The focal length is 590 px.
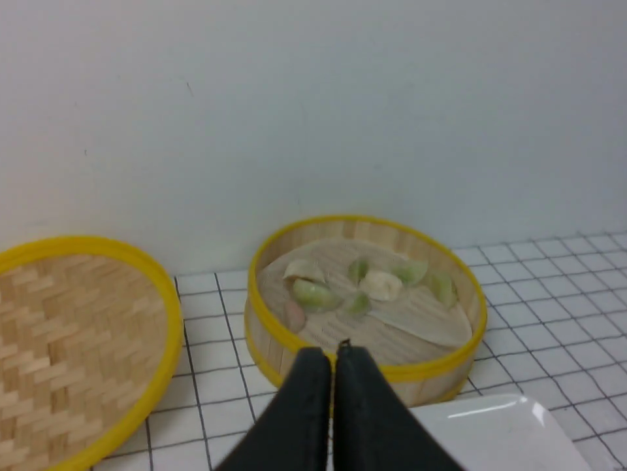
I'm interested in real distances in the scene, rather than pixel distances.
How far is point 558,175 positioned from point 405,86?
30.6cm

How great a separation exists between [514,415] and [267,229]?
0.340 metres

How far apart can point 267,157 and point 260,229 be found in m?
0.098

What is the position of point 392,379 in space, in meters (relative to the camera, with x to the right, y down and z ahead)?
(0.072, 0.133, 0.540)

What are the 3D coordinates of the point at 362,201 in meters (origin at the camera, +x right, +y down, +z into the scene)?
(0.061, -0.042, 0.733)

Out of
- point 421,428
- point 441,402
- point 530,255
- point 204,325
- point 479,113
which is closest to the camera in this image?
point 421,428

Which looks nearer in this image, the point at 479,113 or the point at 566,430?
the point at 566,430

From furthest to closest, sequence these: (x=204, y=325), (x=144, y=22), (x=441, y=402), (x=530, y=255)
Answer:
(x=530, y=255)
(x=204, y=325)
(x=441, y=402)
(x=144, y=22)

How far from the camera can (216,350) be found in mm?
616

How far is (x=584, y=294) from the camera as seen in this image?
787mm

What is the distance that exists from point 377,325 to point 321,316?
0.061 m

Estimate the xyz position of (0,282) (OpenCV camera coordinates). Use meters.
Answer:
(-0.309, 0.046, 0.592)

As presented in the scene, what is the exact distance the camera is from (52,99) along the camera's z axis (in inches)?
21.21

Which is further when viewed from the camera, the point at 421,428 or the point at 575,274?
the point at 575,274

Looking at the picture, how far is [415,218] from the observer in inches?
30.78

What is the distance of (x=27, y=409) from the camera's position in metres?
0.516

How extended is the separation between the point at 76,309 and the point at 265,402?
206 mm

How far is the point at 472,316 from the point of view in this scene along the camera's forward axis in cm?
64.2

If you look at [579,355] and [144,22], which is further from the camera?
[579,355]

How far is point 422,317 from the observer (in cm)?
65.0

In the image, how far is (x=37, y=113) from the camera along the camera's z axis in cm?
54.2

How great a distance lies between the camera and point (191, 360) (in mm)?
602

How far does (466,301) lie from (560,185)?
288 millimetres
